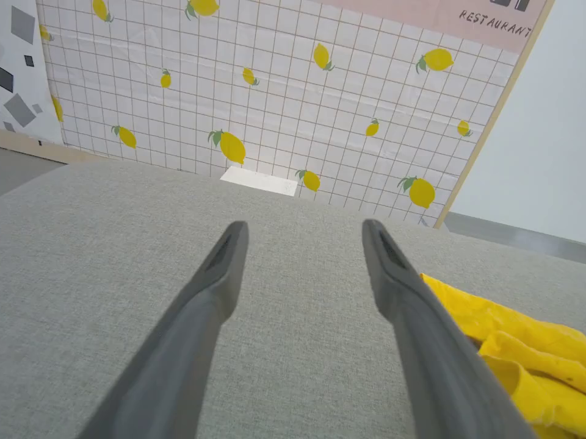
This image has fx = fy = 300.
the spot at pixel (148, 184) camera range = 36.9cm
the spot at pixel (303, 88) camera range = 77.7cm
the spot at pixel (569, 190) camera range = 101.2cm
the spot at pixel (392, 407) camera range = 19.1cm
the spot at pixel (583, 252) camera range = 113.4cm
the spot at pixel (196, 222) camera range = 31.4cm
